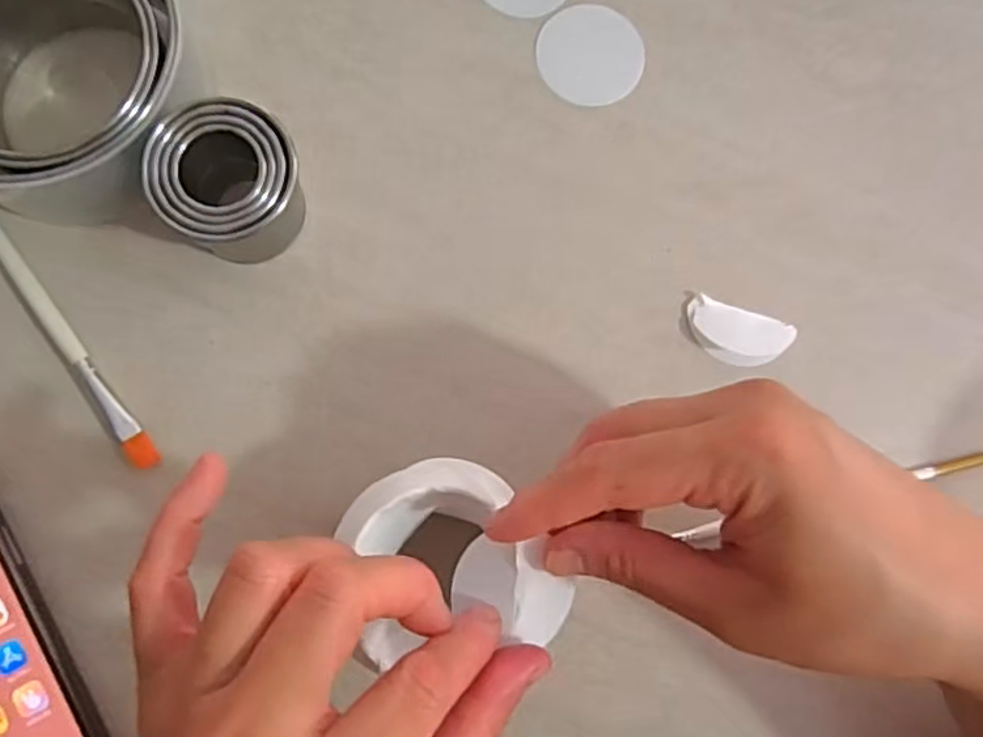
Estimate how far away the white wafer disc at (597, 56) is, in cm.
34.9
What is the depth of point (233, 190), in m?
0.278
